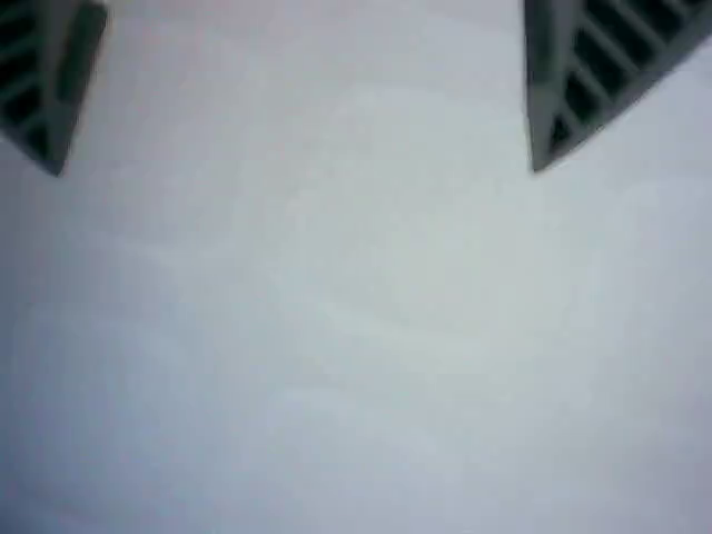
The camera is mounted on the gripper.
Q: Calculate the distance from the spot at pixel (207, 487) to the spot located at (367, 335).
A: 9.7 cm
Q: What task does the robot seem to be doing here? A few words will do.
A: No clear task; gripper open and empty
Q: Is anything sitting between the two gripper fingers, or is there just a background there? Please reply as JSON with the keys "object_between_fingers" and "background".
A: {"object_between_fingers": null, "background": "plain pale surface"}
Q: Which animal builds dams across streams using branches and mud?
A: Beavers build dams across streams using branches and mud.
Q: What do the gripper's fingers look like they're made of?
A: They look like they're made of dark grey plastic or rubber.
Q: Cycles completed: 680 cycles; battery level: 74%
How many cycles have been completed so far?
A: 680 cycles have been completed so far.
